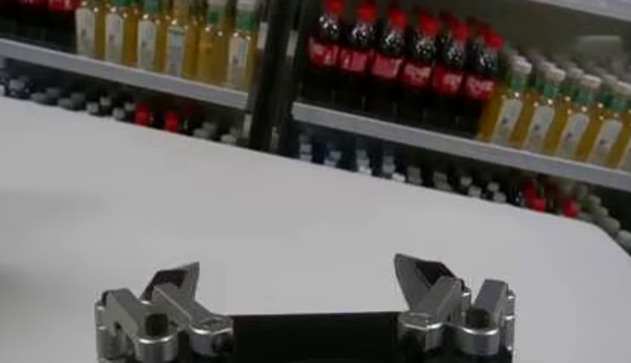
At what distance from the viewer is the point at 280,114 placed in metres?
1.044

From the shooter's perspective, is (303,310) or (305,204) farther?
(305,204)

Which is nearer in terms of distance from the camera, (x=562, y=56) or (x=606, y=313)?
(x=606, y=313)

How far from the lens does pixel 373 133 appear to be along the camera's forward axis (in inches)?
43.66

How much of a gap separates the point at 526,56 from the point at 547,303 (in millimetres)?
861

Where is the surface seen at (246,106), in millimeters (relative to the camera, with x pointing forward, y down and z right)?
(1119, -172, -161)

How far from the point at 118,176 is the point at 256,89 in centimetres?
54.9

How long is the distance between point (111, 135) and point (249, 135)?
1.546 feet

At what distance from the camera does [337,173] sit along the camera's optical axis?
24.90 inches

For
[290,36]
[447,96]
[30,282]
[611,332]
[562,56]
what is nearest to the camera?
[30,282]

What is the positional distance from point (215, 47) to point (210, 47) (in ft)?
0.034

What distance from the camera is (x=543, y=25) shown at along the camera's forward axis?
1.322 m

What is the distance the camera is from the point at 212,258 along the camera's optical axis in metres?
0.417

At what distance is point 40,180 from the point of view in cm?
46.3

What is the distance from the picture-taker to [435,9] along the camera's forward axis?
1.301 m

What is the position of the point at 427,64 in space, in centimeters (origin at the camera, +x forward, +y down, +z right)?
(108.0, -25.8, 24.5)

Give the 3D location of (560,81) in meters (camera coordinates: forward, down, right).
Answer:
(1.077, -0.216, 0.528)

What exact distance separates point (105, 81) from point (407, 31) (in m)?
0.828

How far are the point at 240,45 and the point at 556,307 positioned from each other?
84.1 centimetres

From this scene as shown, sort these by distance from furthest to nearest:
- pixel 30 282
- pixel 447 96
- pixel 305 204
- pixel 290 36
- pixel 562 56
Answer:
1. pixel 562 56
2. pixel 447 96
3. pixel 290 36
4. pixel 305 204
5. pixel 30 282

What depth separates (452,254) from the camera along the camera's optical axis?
1.676 ft

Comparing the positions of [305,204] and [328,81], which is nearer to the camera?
[305,204]

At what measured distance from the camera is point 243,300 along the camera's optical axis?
0.379 m
